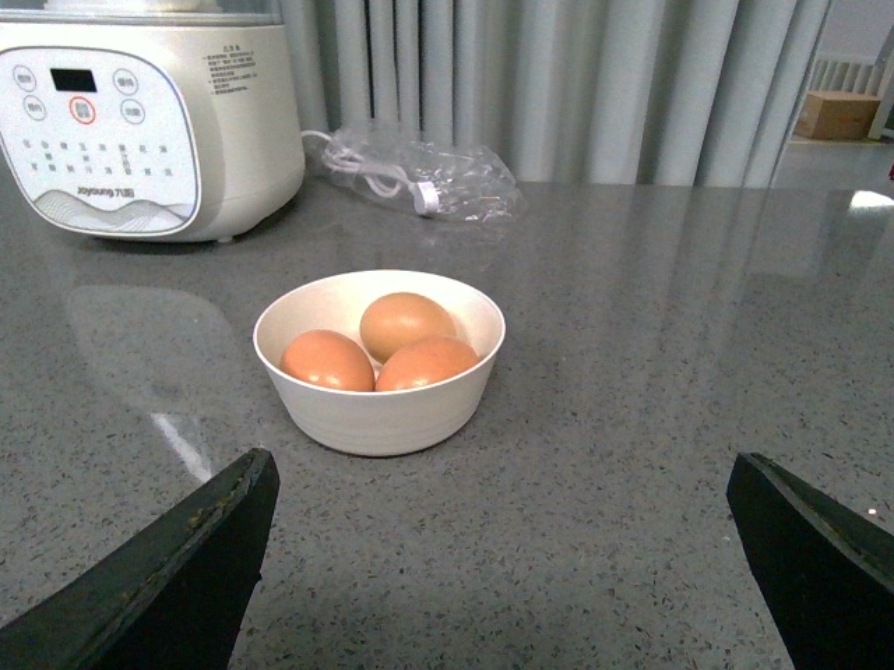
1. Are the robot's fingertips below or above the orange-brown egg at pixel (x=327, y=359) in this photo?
below
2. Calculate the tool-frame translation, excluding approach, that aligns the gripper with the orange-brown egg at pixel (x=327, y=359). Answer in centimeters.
6.2 cm to the left, 6.1 cm down
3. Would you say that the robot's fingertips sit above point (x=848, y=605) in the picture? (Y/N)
Y
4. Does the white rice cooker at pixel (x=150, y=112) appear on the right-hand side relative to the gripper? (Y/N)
N
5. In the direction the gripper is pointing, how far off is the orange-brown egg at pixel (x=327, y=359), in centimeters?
approx. 13.5 cm
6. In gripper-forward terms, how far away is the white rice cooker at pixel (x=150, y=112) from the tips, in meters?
approx. 0.333 m
